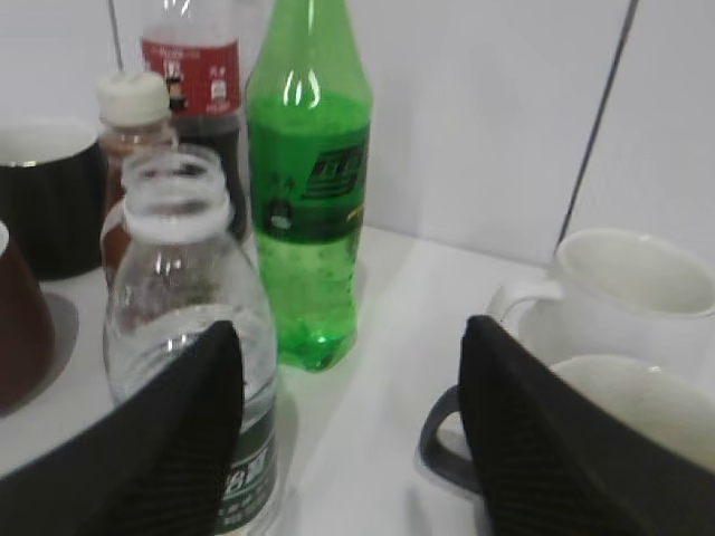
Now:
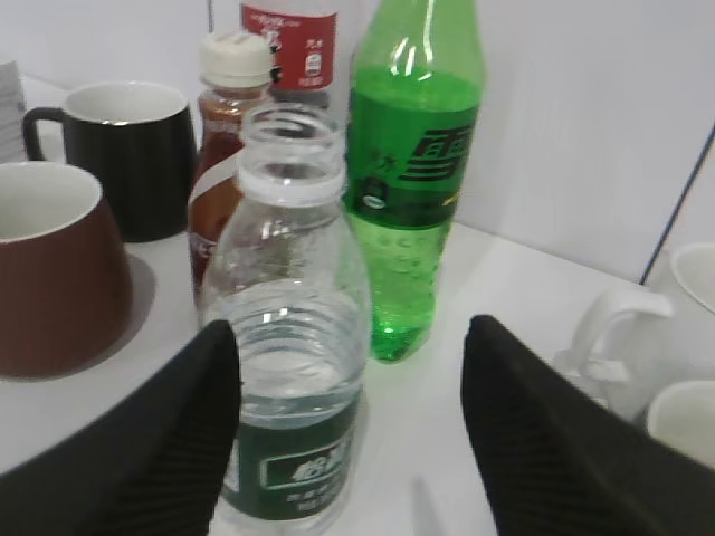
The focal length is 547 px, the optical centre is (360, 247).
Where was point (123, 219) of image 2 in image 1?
[41, 260]
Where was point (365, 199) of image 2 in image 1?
[273, 220]
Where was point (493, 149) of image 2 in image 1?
[403, 157]
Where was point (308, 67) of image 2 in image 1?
[214, 94]
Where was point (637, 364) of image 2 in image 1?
[540, 346]
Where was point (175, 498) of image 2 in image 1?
on the gripper
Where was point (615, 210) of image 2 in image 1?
[518, 204]
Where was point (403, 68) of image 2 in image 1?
[293, 98]
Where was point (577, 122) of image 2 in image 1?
[474, 126]
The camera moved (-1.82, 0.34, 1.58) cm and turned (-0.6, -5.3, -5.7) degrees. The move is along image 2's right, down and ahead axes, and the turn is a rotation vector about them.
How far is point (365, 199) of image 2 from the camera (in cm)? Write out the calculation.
In image 1: (273, 220)
Lens distortion: small
With the camera's turn undone = (273, 220) rotated by (0.6, 5.3, 5.7) degrees = (328, 209)
Shift in x = 328 - 365 = -37 px
Pixels from centre = 328 - 360 = -32 px
Depth = (focal length * move right - pixels from centre * move ahead) / shift = (547 * (-1.82) - (-32) * 1.58) / (-37) = (-995.54 - (-50.56)) / (-37) = -944.98 / (-37) = 25.5 cm
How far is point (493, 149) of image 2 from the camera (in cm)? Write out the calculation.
In image 1: (403, 157)
Lens distortion: small
With the camera's turn undone = (403, 157) rotated by (0.6, 5.3, 5.7) degrees = (464, 157)
Shift in x = 464 - 493 = -29 px
Pixels from centre = 464 - 360 = 104 px
Depth = (focal length * move right - pixels from centre * move ahead) / shift = (547 * (-1.82) - 104 * 1.58) / (-29) = (-995.54 - 164.32) / (-29) = -1159.86 / (-29) = 40.0 cm
